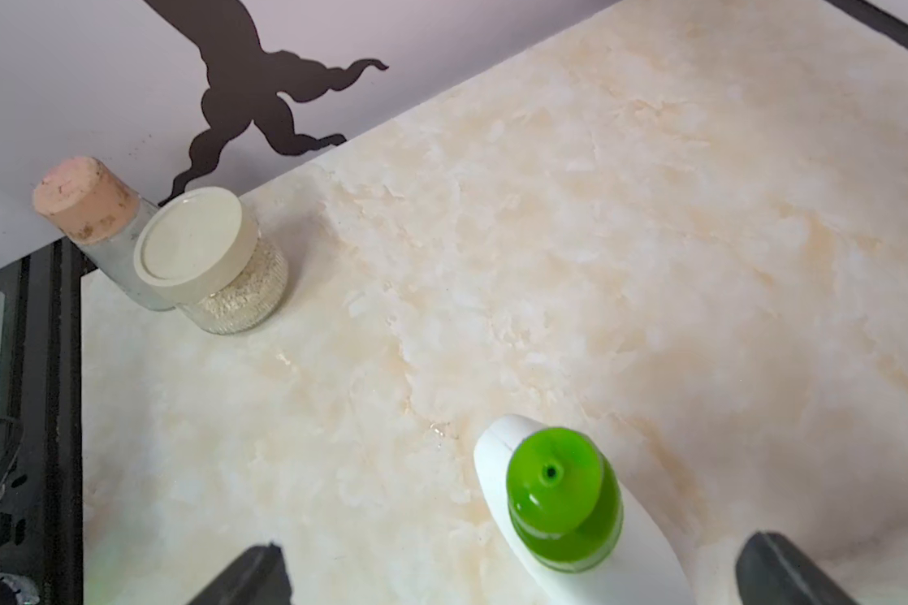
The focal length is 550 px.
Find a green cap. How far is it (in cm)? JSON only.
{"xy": [564, 494], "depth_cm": 12.9}
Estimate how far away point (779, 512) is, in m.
0.295
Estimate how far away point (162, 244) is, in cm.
37.9
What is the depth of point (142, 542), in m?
0.345
